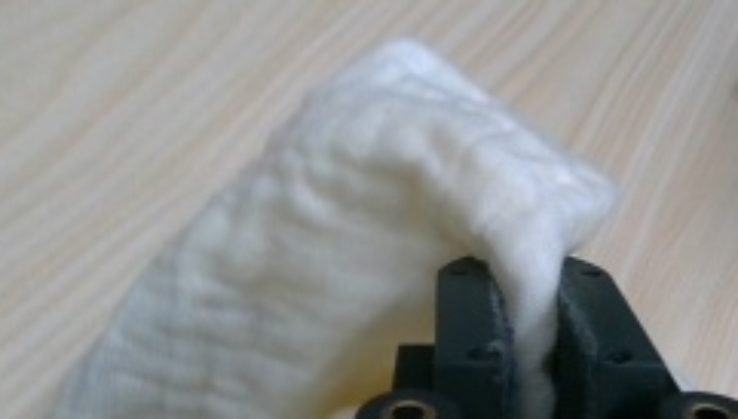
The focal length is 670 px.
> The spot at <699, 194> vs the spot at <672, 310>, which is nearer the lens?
the spot at <672, 310>
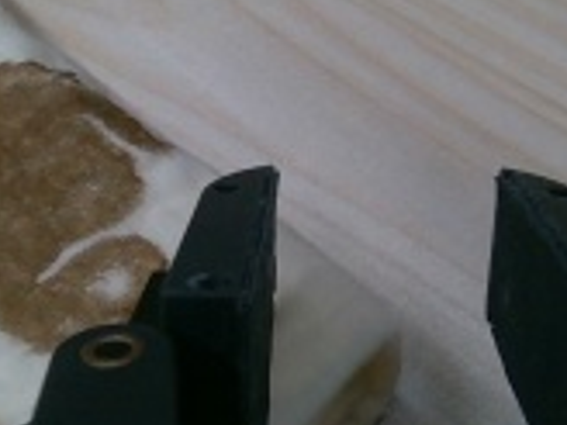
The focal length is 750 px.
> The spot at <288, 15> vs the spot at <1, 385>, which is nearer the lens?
the spot at <1, 385>
